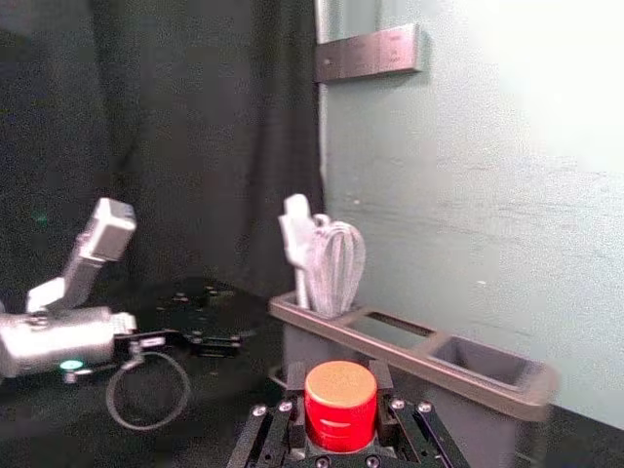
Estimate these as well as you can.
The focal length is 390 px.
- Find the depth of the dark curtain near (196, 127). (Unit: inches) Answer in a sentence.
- The picture puts the dark curtain near (196, 127) at a depth of 33.1 inches.
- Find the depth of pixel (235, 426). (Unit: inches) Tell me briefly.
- The picture puts pixel (235, 426) at a depth of 17.0 inches.
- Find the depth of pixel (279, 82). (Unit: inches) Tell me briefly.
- The picture puts pixel (279, 82) at a depth of 36.1 inches.
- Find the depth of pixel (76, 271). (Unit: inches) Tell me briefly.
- The picture puts pixel (76, 271) at a depth of 13.3 inches.
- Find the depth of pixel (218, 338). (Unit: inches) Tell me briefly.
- The picture puts pixel (218, 338) at a depth of 16.9 inches.
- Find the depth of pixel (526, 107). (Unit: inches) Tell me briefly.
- The picture puts pixel (526, 107) at a depth of 27.4 inches.
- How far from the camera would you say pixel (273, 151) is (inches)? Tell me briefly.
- Judging by eye, pixel (273, 151) is 37.3 inches from the camera.
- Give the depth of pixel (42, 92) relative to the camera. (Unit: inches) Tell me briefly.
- The depth of pixel (42, 92) is 25.9 inches.
